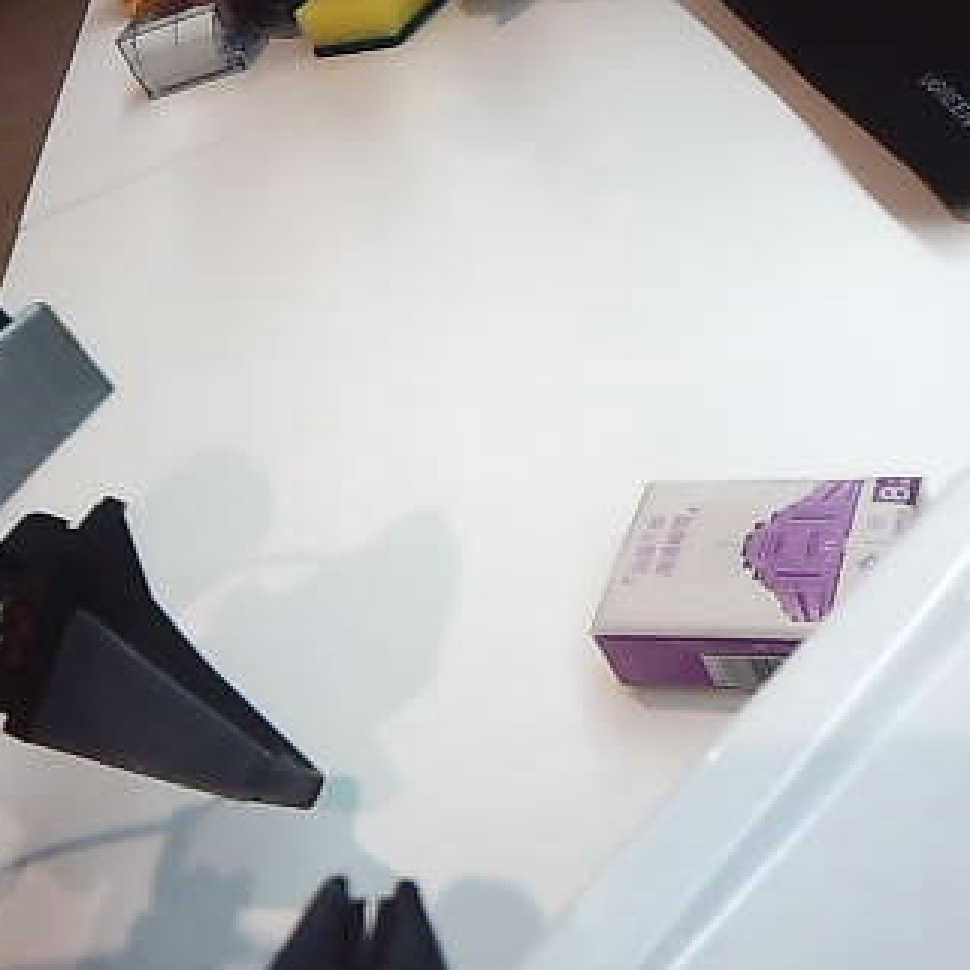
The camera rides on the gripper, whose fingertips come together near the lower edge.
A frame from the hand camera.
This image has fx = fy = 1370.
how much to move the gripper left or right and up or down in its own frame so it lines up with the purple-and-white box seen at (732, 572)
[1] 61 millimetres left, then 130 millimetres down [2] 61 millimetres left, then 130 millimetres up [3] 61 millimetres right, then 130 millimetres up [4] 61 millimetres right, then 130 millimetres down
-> [4]
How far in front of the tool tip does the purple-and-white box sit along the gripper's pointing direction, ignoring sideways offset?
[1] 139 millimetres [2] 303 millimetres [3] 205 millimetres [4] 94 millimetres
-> [3]
